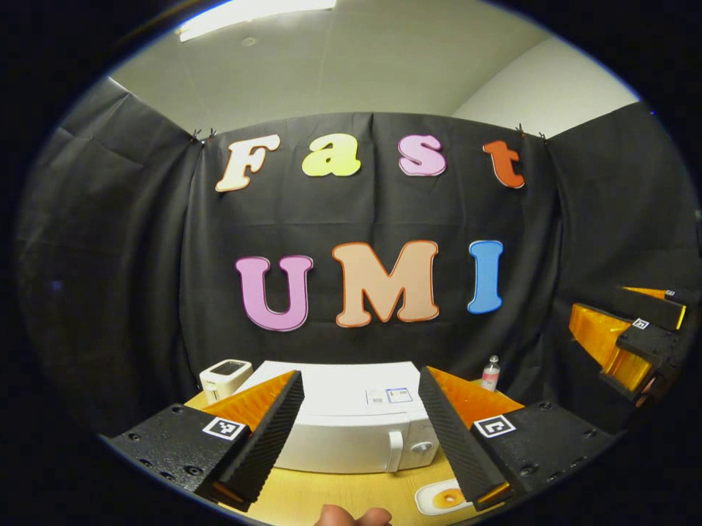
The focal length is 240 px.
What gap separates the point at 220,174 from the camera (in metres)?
0.823

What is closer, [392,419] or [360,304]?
[392,419]

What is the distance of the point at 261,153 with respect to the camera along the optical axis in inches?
32.84

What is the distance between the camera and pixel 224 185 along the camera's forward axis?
32.59 inches

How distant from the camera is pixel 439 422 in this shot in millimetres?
86

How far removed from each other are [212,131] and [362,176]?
2.926 ft

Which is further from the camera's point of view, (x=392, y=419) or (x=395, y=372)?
(x=395, y=372)

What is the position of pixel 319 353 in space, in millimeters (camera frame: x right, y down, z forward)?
(-108, 352, 738)

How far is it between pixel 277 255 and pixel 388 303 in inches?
16.52

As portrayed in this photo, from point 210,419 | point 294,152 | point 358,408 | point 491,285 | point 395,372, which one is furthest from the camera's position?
point 294,152

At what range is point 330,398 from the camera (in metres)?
0.370

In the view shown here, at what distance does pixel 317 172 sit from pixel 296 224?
241 millimetres

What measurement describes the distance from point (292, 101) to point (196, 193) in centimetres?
92.9

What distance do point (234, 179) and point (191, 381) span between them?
99.9 cm

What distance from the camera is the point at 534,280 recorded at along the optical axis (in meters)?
0.696

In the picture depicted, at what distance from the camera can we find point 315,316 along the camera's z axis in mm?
752

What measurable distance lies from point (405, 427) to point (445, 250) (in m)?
0.622

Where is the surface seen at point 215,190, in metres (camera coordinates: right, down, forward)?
(-0.571, -0.348, 0.821)

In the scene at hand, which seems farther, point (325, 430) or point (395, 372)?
point (395, 372)

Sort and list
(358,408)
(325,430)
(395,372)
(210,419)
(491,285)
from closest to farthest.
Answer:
1. (210,419)
2. (325,430)
3. (358,408)
4. (395,372)
5. (491,285)

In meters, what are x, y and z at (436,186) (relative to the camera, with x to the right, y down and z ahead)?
(0.307, -0.317, 0.769)

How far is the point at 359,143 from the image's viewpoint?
0.803m

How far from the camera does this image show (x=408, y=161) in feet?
2.539
